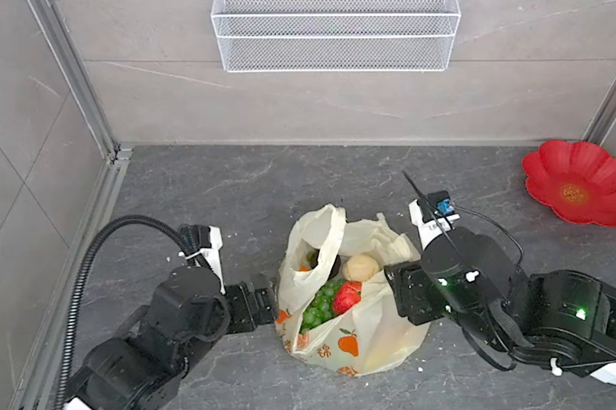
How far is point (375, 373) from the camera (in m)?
0.879
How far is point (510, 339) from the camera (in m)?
0.455
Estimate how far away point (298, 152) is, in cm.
122.3
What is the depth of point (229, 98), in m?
1.161
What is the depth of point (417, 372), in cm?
88.1
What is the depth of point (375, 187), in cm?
114.9
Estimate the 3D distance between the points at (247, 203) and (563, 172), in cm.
73.6
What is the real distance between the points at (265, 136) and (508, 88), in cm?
57.9
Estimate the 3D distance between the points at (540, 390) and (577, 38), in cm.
69.7
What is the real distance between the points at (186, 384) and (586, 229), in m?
0.857
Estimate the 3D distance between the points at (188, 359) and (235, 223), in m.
0.558
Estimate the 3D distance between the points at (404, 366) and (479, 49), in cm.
65.3
